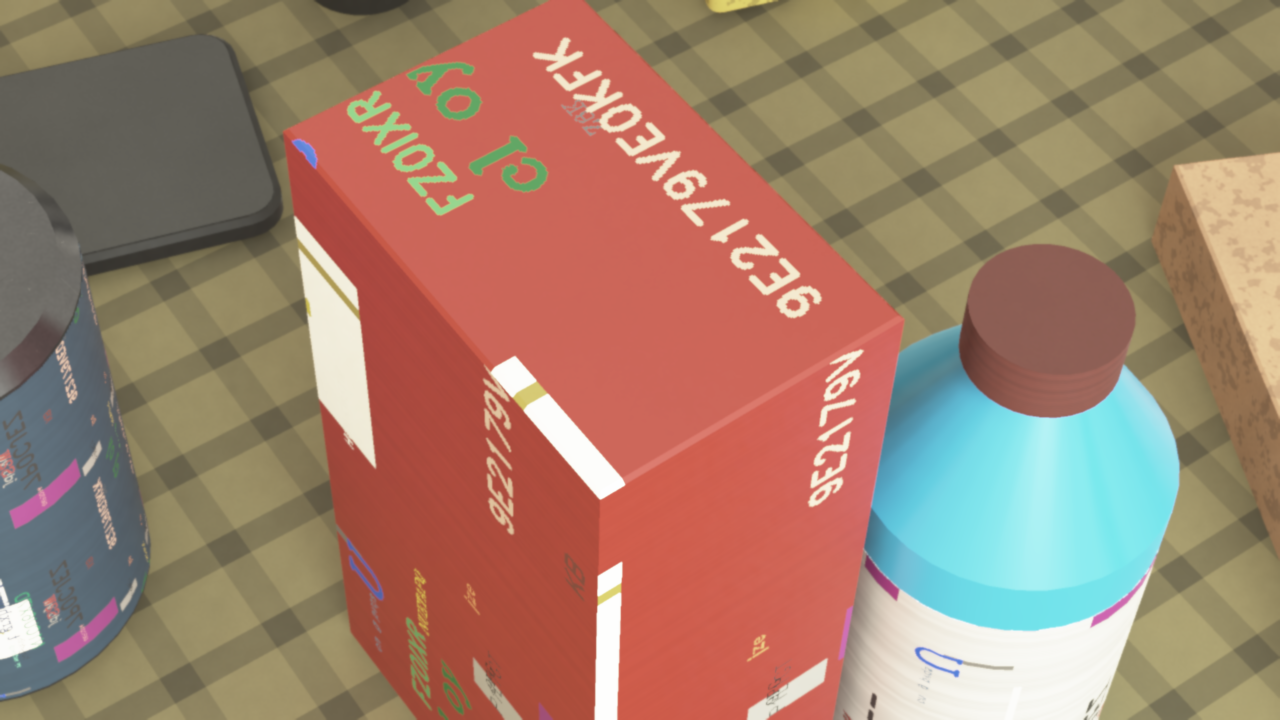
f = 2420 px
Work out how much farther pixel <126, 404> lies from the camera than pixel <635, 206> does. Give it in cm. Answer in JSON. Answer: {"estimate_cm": 18.2}
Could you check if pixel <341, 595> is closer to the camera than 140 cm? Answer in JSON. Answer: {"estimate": true}
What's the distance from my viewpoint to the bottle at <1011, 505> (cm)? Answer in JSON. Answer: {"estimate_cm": 44.4}
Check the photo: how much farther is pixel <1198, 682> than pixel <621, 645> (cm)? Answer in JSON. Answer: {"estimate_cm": 13.6}
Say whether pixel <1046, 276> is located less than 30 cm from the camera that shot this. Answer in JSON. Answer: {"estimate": false}
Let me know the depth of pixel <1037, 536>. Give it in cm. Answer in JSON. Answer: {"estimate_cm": 44.5}
